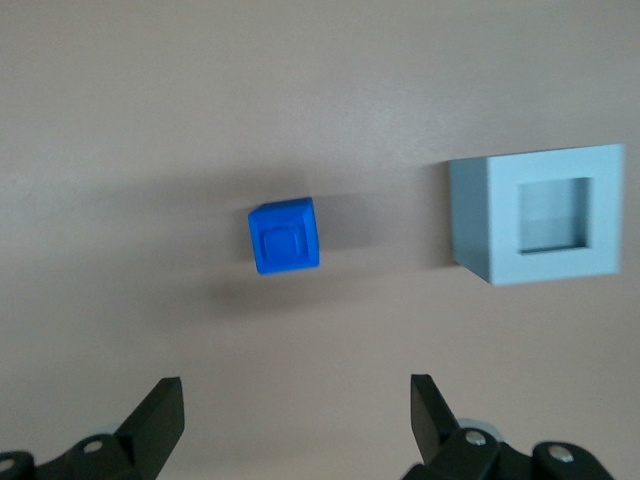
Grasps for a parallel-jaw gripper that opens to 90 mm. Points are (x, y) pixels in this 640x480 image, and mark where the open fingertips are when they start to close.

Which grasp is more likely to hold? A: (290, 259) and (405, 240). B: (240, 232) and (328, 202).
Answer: B

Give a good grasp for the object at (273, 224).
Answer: [[244, 241], [330, 227]]

